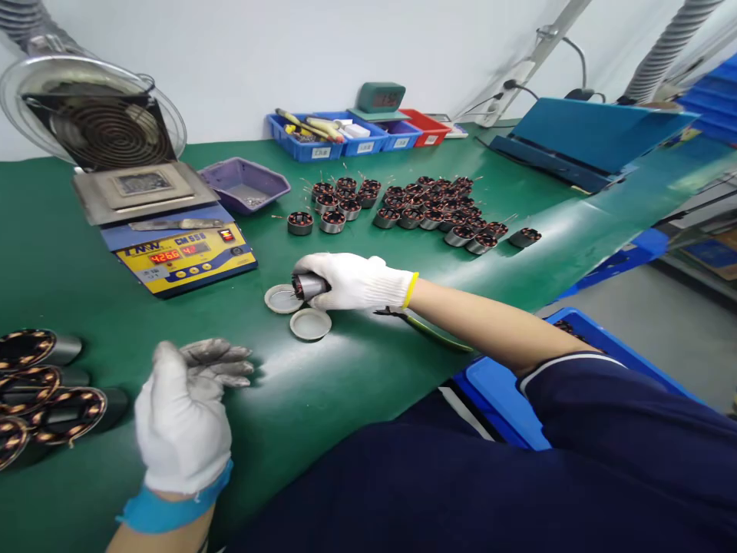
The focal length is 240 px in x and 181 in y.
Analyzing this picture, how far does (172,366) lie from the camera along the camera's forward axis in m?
0.15

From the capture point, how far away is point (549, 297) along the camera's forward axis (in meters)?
0.47

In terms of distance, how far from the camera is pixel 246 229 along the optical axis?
0.43m

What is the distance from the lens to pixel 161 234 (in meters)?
0.25

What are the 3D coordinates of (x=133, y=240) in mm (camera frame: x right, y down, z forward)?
(-265, -55, 234)

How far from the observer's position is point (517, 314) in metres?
0.26

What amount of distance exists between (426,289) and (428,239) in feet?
0.95

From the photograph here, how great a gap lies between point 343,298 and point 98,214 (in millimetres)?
306

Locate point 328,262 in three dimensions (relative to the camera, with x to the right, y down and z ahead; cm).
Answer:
(-4.5, -2.0, 26.0)

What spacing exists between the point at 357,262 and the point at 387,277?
0.142 feet

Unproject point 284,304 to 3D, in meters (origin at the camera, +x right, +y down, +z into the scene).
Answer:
(-0.117, 0.052, 0.320)

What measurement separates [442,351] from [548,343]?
122mm

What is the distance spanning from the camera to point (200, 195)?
11.44 inches

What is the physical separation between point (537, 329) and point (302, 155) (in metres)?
0.63

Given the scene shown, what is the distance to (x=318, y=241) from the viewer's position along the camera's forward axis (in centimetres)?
46.3

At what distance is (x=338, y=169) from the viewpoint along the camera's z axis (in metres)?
0.64

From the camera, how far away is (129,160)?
11.28 inches
